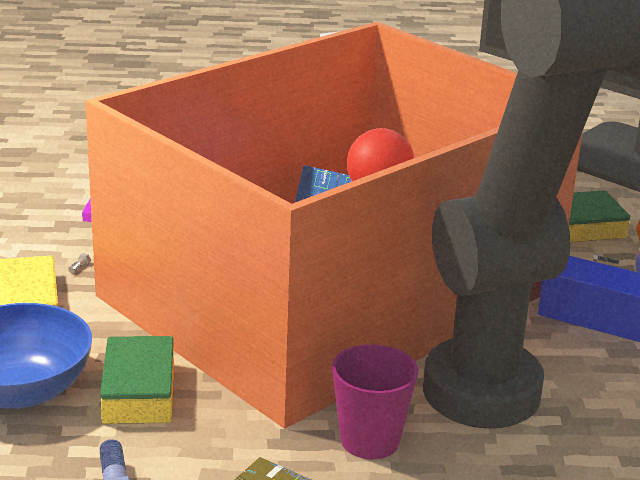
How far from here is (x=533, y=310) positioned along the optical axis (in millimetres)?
1331

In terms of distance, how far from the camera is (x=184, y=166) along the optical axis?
112.5 centimetres

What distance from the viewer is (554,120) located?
0.974 metres

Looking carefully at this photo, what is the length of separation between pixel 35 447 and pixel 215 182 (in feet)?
0.913

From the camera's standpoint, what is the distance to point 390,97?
1.473 metres

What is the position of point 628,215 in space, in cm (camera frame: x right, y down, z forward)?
(36.0, -2.9, 147.1)

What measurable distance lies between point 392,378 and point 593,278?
0.287m

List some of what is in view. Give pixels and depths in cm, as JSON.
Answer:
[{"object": "bolt", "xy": [112, 460], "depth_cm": 104.7}, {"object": "cup", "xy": [369, 410], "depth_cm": 106.5}]

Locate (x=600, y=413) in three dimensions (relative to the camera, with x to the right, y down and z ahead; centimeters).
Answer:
(26.1, 16.1, 117.2)

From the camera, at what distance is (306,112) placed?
142.6 centimetres

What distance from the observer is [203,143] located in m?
1.335

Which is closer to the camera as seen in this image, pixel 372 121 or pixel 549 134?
pixel 549 134

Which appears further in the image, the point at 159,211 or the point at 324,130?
the point at 324,130

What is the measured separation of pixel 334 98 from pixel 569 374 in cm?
43.2

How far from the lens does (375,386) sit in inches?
44.41

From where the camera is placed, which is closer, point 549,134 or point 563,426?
point 549,134

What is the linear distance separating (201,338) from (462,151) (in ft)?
0.987

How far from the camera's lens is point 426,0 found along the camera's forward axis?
2.269 metres
